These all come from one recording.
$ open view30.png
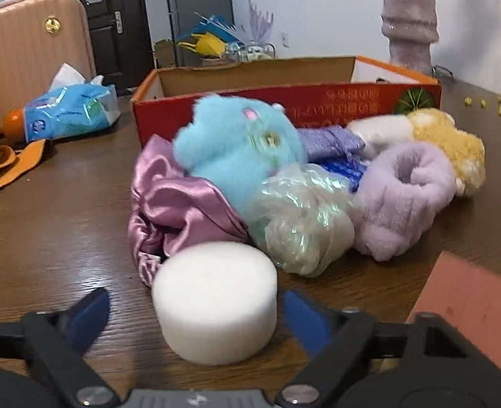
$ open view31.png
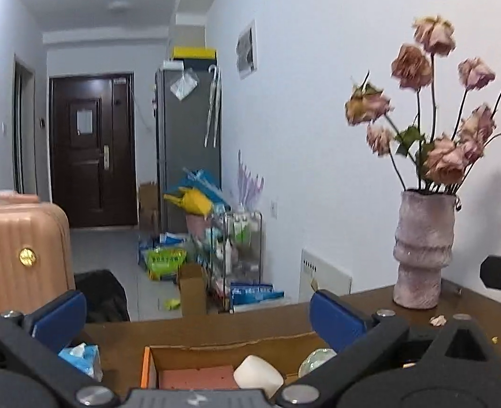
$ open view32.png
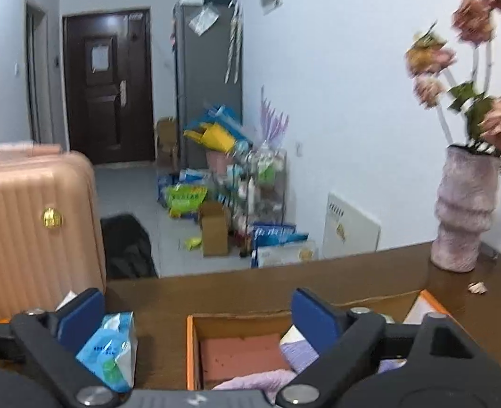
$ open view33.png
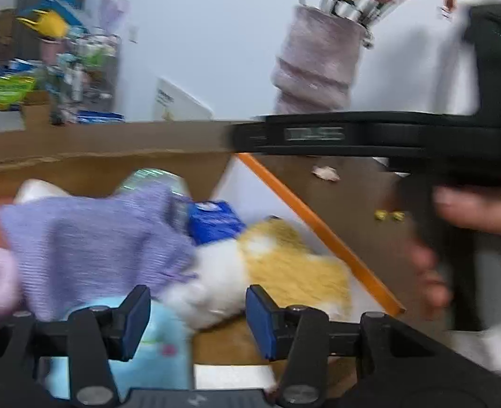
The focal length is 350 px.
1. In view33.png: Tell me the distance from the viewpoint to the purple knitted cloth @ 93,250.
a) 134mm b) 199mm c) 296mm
b
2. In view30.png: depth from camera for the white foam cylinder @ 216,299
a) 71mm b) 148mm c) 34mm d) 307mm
b
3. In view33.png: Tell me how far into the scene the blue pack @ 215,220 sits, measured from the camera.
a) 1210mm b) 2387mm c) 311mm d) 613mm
c
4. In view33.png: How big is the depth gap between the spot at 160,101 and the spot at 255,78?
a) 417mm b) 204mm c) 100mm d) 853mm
a
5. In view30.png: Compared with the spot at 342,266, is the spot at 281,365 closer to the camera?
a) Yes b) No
a
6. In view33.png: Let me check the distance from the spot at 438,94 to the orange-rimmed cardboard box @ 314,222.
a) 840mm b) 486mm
b
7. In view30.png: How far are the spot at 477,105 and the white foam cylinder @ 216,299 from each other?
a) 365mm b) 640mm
b
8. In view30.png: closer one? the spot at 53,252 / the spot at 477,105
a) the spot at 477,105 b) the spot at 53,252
b
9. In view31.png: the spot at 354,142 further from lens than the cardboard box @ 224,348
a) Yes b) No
a
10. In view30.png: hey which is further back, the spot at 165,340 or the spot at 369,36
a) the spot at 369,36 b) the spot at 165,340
a
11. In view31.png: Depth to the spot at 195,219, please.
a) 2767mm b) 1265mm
a
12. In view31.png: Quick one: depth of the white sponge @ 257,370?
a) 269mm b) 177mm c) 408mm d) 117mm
c
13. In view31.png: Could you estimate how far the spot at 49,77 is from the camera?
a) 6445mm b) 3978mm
b
